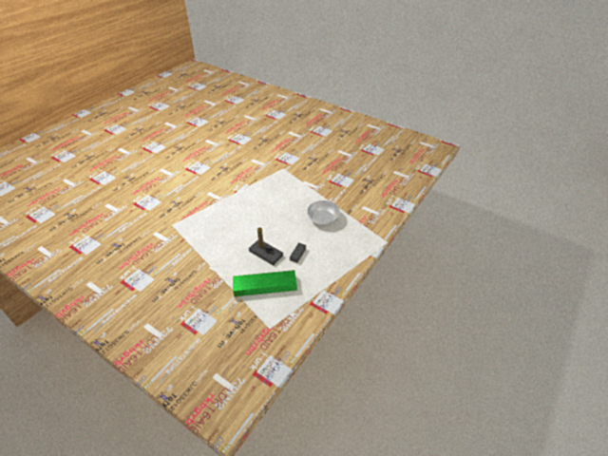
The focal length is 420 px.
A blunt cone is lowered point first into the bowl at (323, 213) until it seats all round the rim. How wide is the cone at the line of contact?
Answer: ~8.1 cm
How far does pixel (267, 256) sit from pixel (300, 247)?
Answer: ~8.1 cm
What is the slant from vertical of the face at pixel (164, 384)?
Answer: ~90°
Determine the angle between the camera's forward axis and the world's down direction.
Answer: ~46°
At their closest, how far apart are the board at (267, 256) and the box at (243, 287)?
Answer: ~3.5 cm
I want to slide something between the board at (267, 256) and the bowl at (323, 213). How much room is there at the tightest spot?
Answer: ~11.9 cm
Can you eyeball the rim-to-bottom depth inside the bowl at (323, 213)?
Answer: ~2.1 cm
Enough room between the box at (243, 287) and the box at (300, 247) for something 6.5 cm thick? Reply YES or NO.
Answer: NO
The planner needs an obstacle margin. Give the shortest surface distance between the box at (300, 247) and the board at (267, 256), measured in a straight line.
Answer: ~1.9 cm
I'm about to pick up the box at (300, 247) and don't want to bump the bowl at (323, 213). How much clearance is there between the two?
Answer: ~7.3 cm
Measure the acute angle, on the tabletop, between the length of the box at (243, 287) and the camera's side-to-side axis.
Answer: ~7°
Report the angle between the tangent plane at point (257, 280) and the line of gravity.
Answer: ~90°
